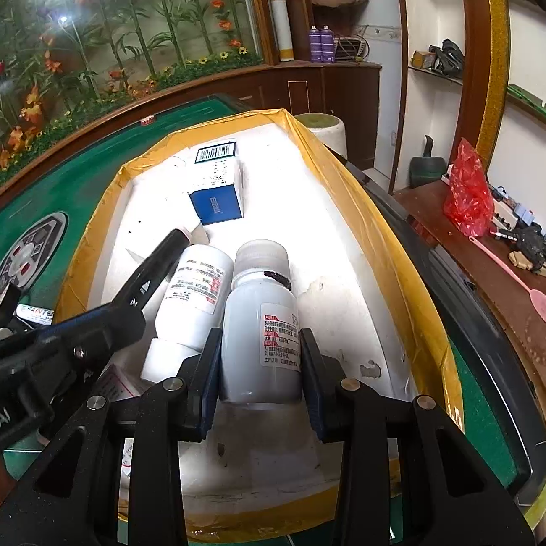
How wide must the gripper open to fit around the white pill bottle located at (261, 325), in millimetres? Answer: 31 millimetres.
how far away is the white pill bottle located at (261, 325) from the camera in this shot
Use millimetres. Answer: 98 millimetres.
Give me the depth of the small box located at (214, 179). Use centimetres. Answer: 18.1 centimetres.
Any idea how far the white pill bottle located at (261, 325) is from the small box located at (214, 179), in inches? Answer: 5.0 inches.
